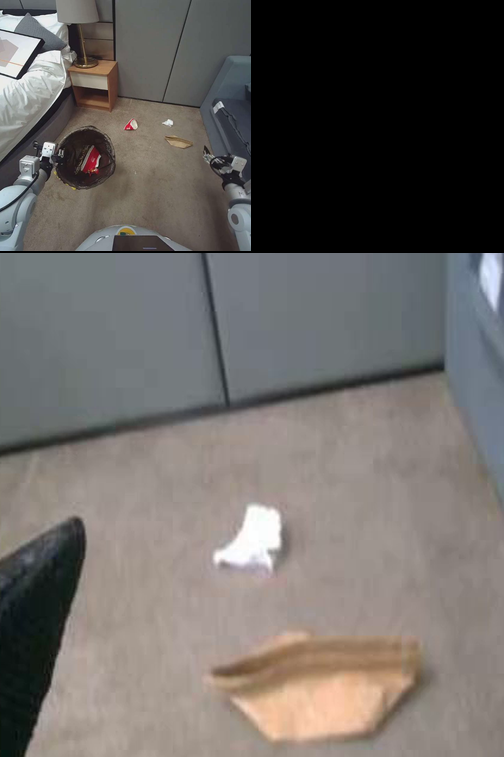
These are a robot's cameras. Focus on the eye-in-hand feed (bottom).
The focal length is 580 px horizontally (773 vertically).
true length of the brown paper bag at (317, 686) - 21.6 cm
depth to the brown paper bag at (317, 686) - 61.9 cm
